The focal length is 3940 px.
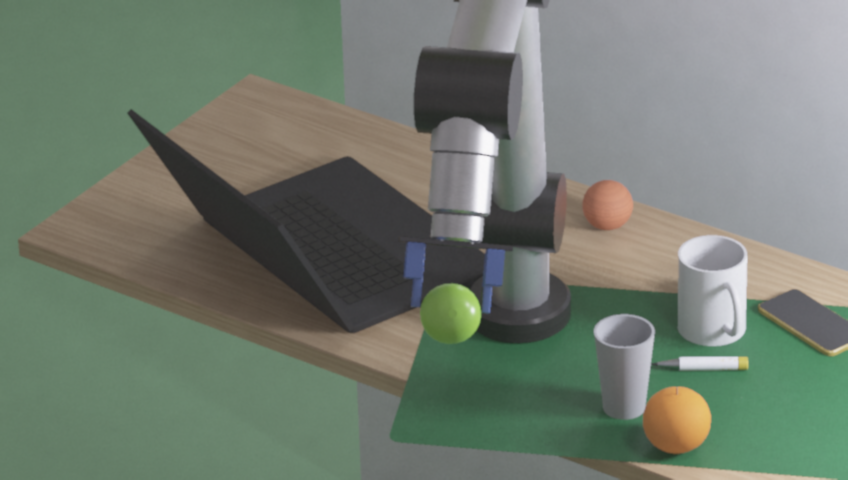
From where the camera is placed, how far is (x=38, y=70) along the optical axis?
24.203ft

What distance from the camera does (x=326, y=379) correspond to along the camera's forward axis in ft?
21.284

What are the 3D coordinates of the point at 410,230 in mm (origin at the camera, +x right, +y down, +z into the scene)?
(-18, -13, 5195)

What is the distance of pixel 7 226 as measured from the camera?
272.23 inches

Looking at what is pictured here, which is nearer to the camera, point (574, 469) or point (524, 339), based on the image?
point (524, 339)

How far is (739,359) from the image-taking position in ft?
16.115

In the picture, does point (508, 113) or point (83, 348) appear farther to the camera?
point (83, 348)

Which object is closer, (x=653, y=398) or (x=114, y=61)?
(x=653, y=398)

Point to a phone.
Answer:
(808, 321)

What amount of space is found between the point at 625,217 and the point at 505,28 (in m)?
0.673

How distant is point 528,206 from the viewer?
4.898 m

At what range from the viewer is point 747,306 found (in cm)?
504.2

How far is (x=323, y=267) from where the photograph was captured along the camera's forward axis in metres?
5.124

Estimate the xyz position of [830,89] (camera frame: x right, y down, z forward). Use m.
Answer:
(0.547, -0.202, 5.293)

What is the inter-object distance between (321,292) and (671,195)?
2.539ft

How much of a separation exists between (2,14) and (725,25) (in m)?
2.534

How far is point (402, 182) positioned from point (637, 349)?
0.654 metres

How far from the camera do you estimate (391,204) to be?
17.227ft

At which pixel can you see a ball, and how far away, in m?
[607,205], 5.161 m
